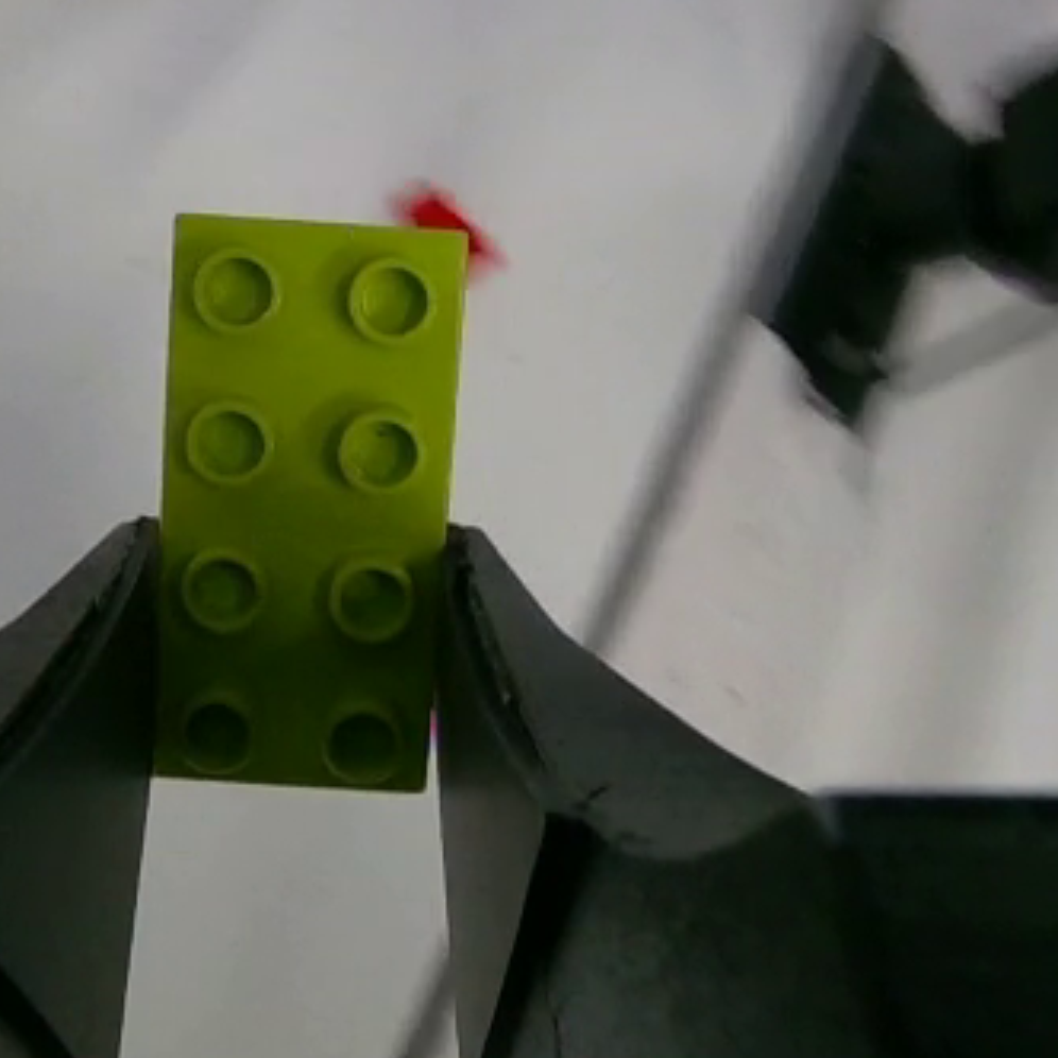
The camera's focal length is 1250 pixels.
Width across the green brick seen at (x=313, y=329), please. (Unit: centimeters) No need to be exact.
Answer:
3cm
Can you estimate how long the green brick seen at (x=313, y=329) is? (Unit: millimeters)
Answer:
60mm
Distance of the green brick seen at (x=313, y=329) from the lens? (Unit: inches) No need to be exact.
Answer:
5in
